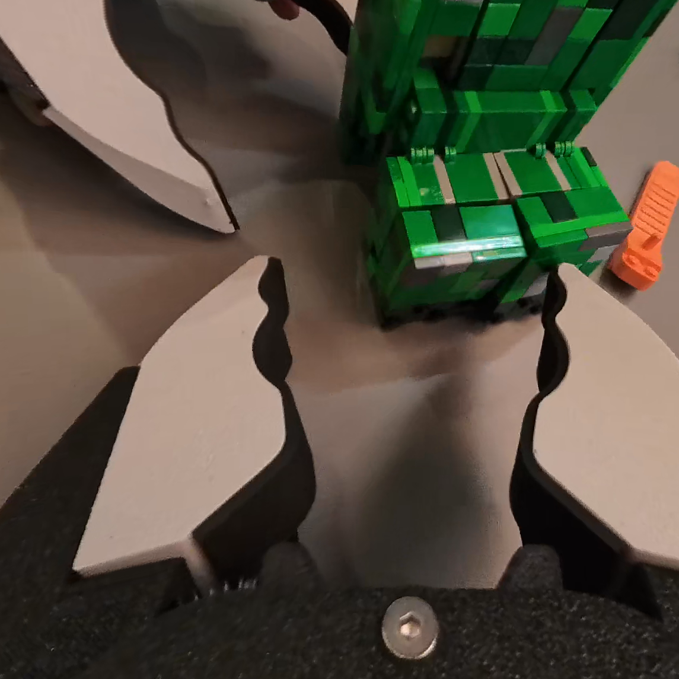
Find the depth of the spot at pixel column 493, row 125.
Its depth is about 120 millimeters.
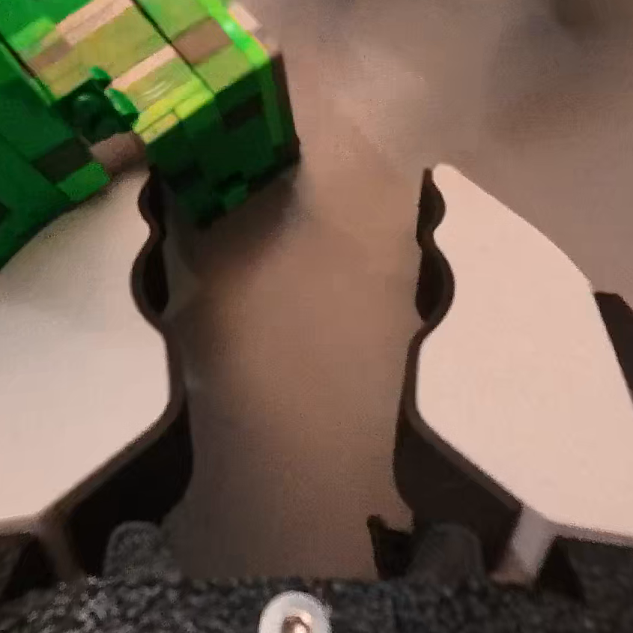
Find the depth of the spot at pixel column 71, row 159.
Its depth is about 93 millimeters.
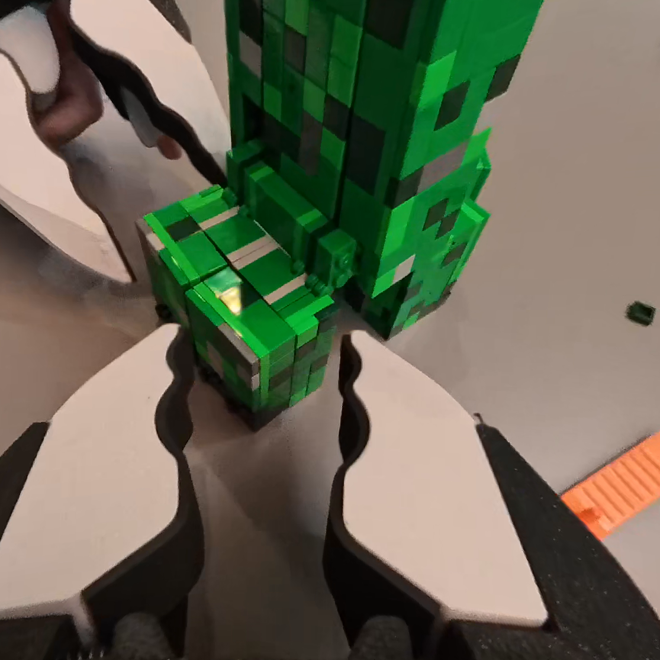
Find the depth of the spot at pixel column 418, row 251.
Its depth is about 147 millimeters.
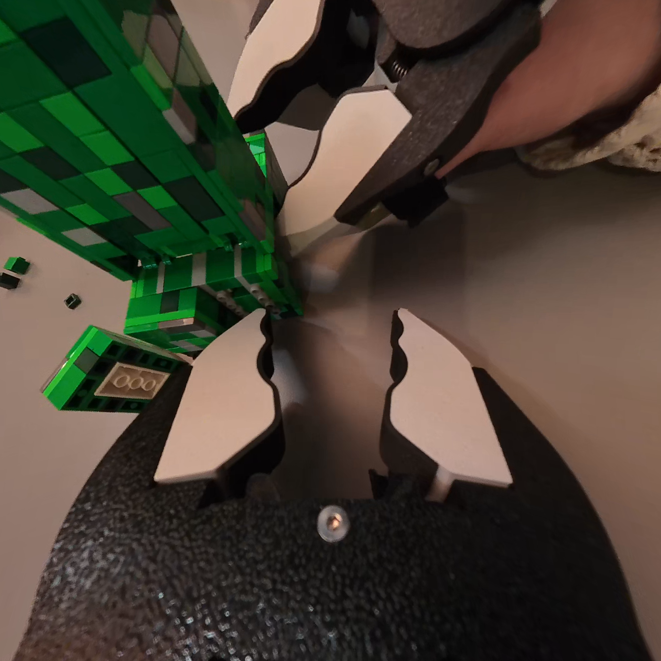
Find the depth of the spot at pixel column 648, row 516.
Its depth is about 104 millimeters.
